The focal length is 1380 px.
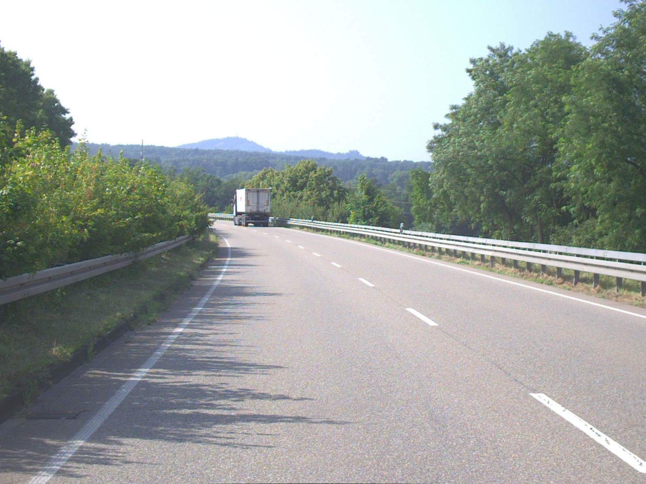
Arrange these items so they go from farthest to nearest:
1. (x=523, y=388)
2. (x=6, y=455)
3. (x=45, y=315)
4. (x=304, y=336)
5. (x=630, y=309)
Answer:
(x=630, y=309) → (x=304, y=336) → (x=45, y=315) → (x=523, y=388) → (x=6, y=455)

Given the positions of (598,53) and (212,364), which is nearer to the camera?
(212,364)

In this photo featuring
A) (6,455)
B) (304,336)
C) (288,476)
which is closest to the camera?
(288,476)

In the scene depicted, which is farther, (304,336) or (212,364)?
(304,336)

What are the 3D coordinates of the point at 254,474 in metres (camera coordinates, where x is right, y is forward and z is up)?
(-0.42, 8.45, -1.42)

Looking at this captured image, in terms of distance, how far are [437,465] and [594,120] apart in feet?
215

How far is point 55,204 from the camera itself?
675 inches

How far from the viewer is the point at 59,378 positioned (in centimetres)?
1205

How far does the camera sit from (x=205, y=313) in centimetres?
2275

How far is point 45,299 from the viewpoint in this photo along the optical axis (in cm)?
1725

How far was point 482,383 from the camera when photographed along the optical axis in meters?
13.4

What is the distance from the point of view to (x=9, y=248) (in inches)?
566

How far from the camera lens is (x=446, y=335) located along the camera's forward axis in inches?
745

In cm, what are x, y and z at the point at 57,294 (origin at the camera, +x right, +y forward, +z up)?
(-349, 1809, -68)

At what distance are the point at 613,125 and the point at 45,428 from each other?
63.0 m

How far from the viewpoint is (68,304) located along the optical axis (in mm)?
18744

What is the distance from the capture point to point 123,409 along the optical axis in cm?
1135

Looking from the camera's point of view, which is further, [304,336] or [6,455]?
[304,336]

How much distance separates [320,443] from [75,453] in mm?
1748

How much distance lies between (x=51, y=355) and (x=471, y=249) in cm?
4195

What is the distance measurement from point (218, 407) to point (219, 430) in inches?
49.2

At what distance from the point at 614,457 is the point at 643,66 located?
6688 cm

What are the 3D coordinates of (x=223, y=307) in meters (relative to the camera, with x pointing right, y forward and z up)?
(-1.73, 24.02, -1.14)
